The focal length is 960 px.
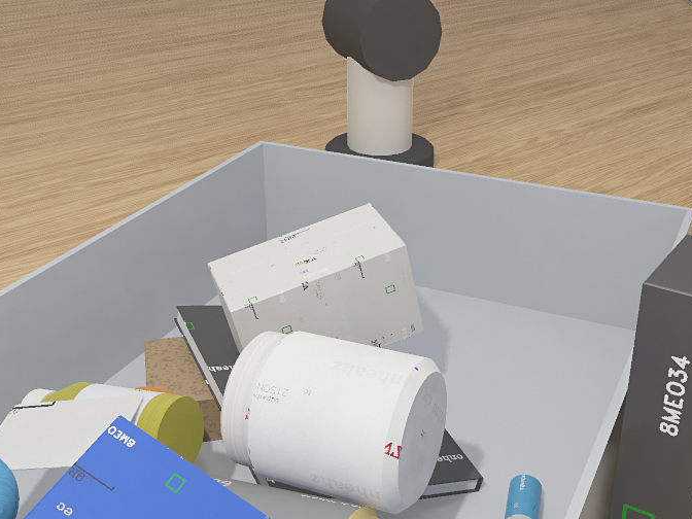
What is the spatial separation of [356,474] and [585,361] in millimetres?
350

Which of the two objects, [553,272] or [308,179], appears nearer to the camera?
[553,272]

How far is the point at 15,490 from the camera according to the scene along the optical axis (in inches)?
19.75

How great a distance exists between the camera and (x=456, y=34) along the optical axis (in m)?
1.87

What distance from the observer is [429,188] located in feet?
2.80

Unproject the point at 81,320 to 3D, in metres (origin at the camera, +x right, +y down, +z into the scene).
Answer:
(-0.195, 0.045, 0.715)

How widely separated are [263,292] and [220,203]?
27.0cm

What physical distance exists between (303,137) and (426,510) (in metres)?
0.77

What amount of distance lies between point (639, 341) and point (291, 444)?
18.1cm

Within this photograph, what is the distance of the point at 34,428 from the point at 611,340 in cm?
47.6

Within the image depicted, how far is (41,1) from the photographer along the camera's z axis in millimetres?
2174

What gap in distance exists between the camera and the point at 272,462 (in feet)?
1.66

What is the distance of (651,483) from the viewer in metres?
0.49

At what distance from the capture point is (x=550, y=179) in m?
1.16

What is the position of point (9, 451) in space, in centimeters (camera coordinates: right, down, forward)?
(-18.6, 10.6, 53.7)

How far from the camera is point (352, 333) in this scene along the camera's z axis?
2.101 feet

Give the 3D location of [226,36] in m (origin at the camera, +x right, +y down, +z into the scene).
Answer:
(-0.230, -0.428, 1.856)

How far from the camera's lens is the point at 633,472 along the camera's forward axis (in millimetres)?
491

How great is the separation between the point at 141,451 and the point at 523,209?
0.47 metres
